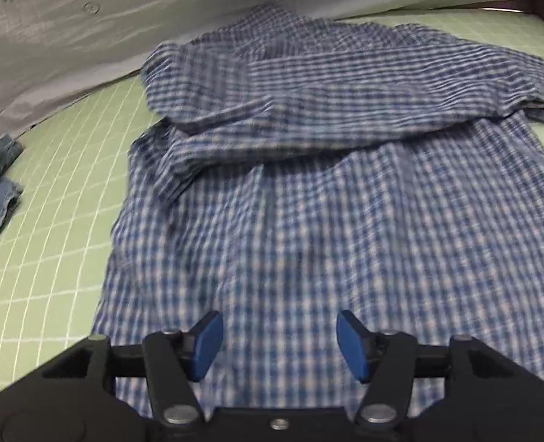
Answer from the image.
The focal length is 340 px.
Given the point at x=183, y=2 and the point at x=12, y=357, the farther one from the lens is the point at x=183, y=2.
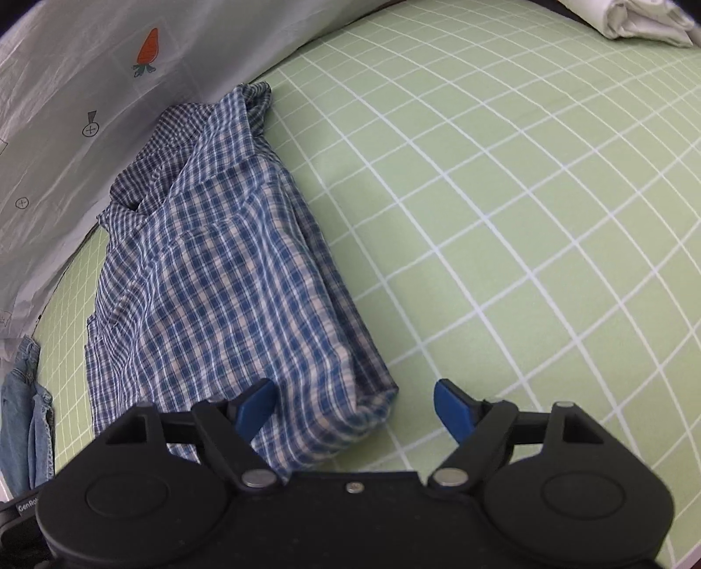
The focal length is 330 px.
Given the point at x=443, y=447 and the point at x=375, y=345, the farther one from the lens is the point at x=375, y=345.
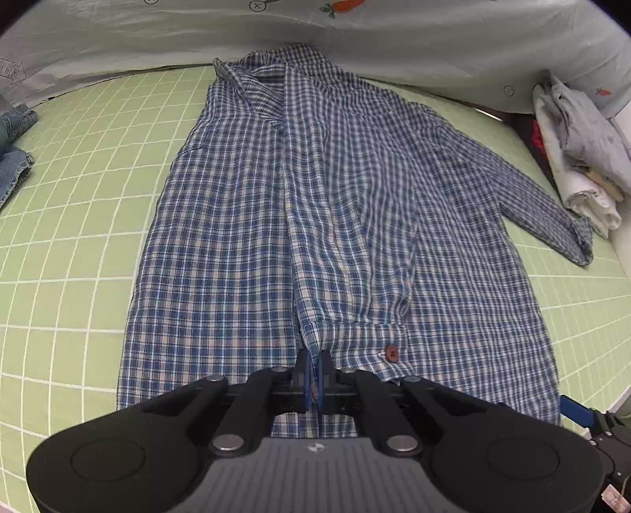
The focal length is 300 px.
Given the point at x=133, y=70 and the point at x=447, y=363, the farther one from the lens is the point at x=133, y=70.
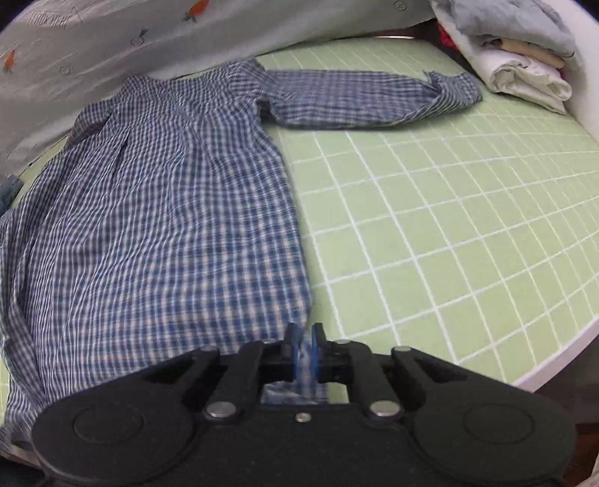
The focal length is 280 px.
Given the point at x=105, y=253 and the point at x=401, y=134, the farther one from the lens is the point at x=401, y=134.
